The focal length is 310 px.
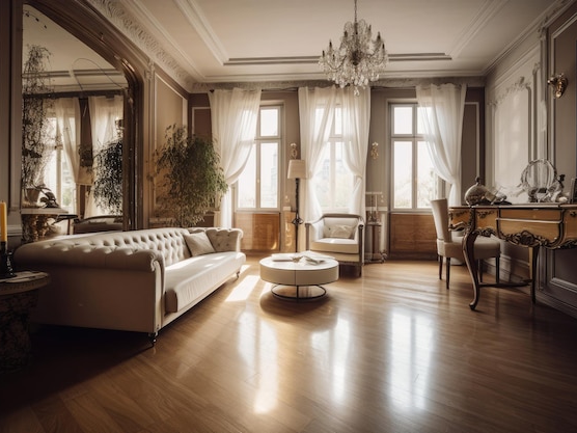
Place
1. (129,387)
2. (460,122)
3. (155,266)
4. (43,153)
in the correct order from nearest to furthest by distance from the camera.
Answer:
1. (129,387)
2. (155,266)
3. (43,153)
4. (460,122)

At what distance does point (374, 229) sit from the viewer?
4.71 meters

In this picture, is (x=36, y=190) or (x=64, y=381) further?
(x=36, y=190)

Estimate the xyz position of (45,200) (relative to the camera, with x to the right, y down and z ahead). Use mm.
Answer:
(-1719, -110, 2189)

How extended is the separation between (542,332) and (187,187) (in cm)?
369

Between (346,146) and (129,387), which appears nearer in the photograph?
(129,387)

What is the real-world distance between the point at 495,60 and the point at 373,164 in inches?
81.2

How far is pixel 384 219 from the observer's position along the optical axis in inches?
187

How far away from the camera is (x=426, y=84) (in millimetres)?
4640

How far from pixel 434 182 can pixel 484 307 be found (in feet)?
8.58

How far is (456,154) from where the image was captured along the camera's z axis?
4.52 m

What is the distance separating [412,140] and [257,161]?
244cm

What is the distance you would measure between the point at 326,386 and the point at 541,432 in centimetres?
80

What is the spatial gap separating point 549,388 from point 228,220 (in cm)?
407

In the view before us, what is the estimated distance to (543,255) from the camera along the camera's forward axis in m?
2.87

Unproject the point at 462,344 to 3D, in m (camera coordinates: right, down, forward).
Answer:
(1.05, 0.77, 1.87)

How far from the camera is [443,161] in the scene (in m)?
4.56

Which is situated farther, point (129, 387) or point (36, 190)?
point (36, 190)

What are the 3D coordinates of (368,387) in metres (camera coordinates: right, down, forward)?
(0.37, 0.78, 1.41)

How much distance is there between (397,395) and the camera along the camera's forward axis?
4.46ft

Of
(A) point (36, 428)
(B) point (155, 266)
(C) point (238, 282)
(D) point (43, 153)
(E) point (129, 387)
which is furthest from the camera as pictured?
(C) point (238, 282)

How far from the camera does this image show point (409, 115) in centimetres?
483

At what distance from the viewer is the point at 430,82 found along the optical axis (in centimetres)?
464
